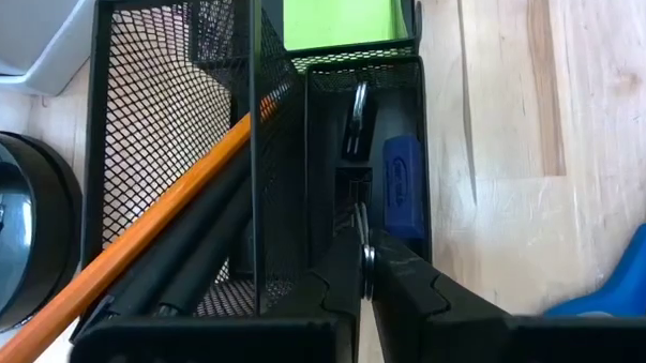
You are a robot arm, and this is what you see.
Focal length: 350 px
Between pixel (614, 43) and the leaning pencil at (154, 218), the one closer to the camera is the leaning pencil at (154, 218).
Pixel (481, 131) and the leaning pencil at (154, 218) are 13 centimetres apart.
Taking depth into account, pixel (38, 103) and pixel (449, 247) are 22 centimetres apart.
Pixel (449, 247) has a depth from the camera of 15 centimetres.
